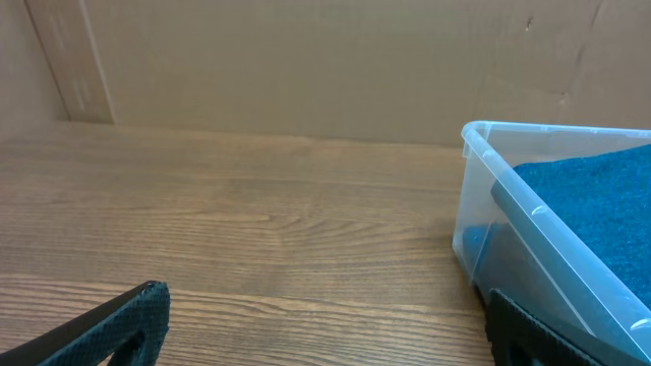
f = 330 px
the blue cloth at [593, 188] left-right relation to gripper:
Right.
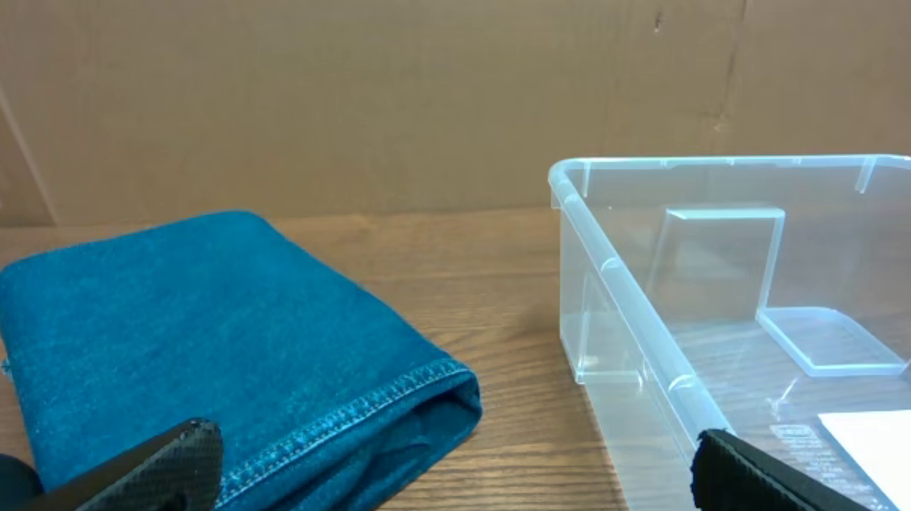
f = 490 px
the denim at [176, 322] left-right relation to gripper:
Left.
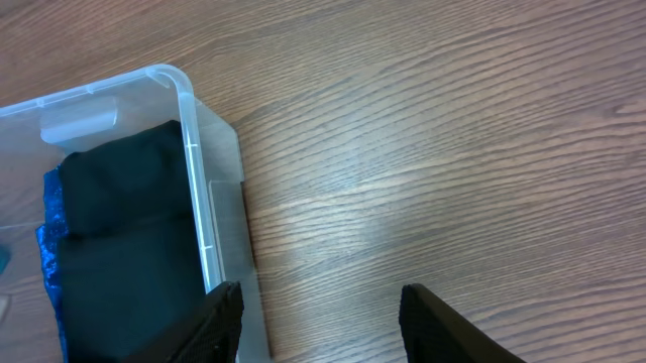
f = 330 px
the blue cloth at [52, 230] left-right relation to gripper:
Left.
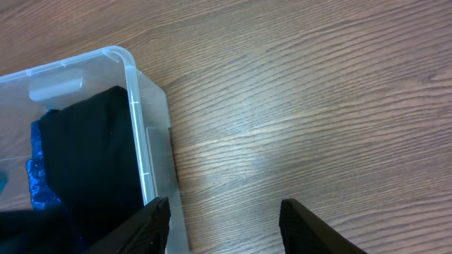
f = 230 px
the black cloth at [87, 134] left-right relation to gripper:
Left.
